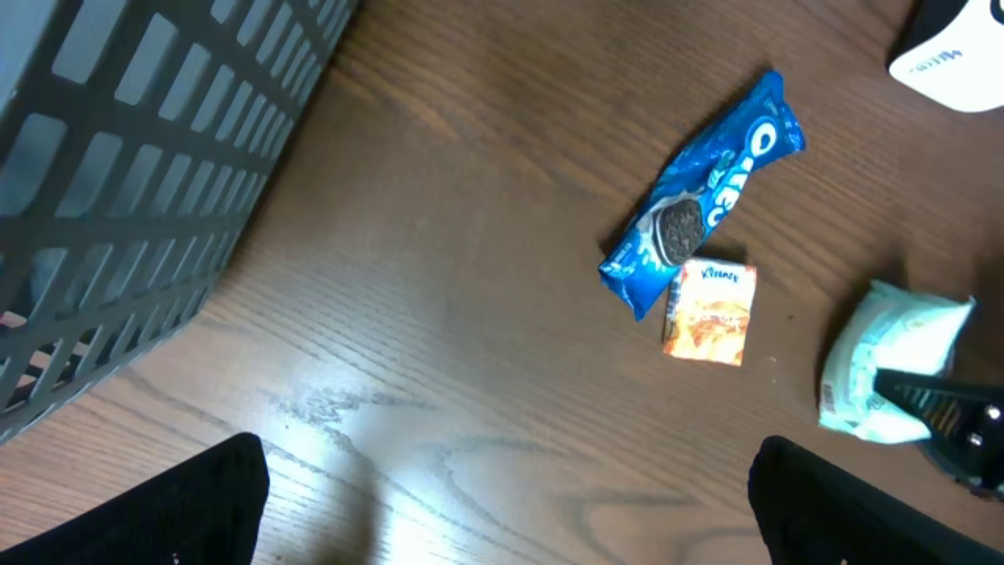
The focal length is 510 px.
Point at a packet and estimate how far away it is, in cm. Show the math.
Location: (755, 135)
Opposite edges: (610, 288), (784, 105)
Apparent size = √((784 − 610)² + (288 − 105)²) = 253 px
True size ≈ 17.6 cm
Distance = focal length × true size / apparent size = 510 × 17.6 / 253 = 35.5 cm
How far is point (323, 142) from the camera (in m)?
0.346
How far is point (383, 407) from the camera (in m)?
0.368
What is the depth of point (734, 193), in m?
0.343
